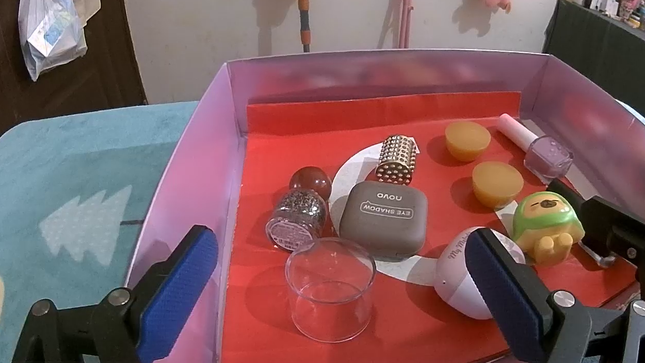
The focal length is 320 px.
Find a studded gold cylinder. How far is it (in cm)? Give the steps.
Position in the image: (397, 160)
Edge pixels: (379, 156), (415, 163)
Span in the image = sqrt((415 - 379)^2 + (163 - 156)^2) = 37 px
Real span ≈ 2.4 cm
Distance from the camera = focal length * real span / span in the image = 320 * 2.4 / 37 = 20.8 cm
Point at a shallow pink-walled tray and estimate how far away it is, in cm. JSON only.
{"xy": [187, 173], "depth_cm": 14.4}
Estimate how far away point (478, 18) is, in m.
1.140
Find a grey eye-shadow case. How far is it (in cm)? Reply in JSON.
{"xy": [384, 220], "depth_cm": 16.7}
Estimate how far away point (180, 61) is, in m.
1.100
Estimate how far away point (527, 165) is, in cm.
22.1
